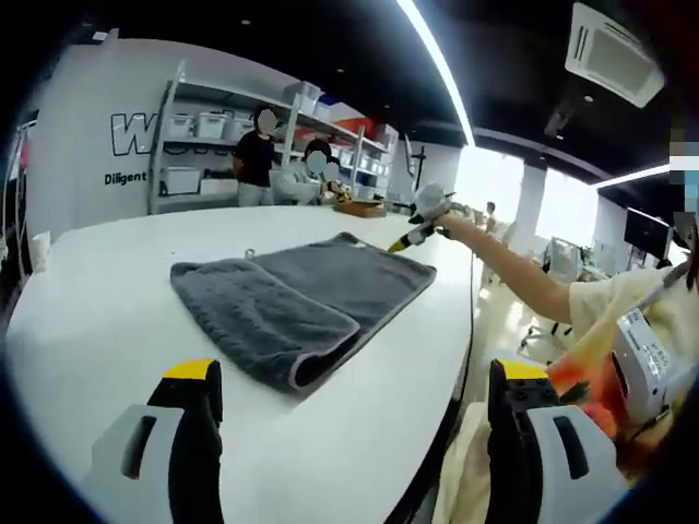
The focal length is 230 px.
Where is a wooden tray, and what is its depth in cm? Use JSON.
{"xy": [365, 210], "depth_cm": 142.1}
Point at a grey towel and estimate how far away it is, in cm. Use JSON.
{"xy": [289, 313], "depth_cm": 29.8}
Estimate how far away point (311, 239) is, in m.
0.721
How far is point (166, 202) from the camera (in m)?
1.579
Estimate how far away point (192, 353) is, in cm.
19.6
